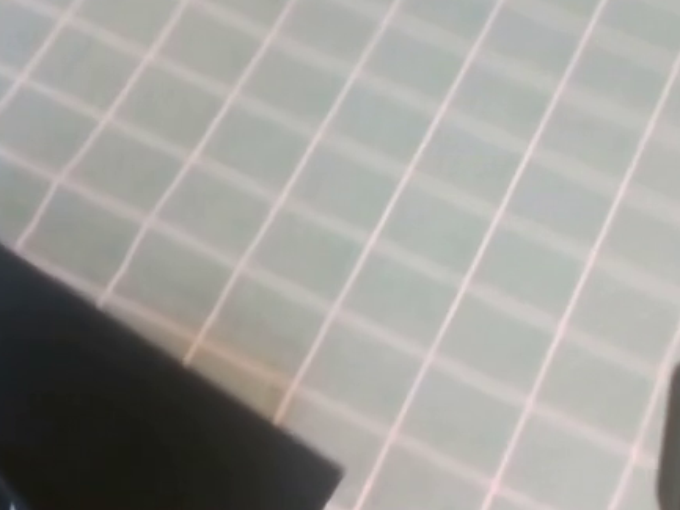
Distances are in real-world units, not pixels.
Length of the straight line joining pixel x=250, y=331 and pixel x=569, y=131? Use a full sentence.

The Euclidean distance from pixel x=250, y=331 to pixel x=569, y=131 measures 185 millimeters.

i need the depth for pixel x=250, y=331
Use a full sentence.

The depth of pixel x=250, y=331 is 434 millimeters.

which one closer to camera, pixel x=40, y=353 or pixel x=223, y=206? Use a full sentence.

Of pixel x=40, y=353 and pixel x=223, y=206, the camera is closer to pixel x=40, y=353.

What's the 3D distance pixel x=223, y=206 to pixel x=215, y=49? Use a full sentence.

In the real scene, pixel x=223, y=206 and pixel x=215, y=49 are separated by 89 millimeters, point to point.

what is distance of pixel x=215, y=49 to the camera
Use a full sentence.

As far as I can tell, pixel x=215, y=49 is 492 millimeters from the camera.

Distance, pixel x=237, y=339 to pixel x=40, y=353? Use a full sentence.

The actual distance between pixel x=237, y=339 and pixel x=40, y=353 is close to 85 millimeters.

Find the depth of pixel x=237, y=339. Use a full sentence.

The distance between the lens and pixel x=237, y=339 is 433 millimeters.

For this image, is pixel x=569, y=131 less than 350 millimeters away from the camera? Return a boolean.

False

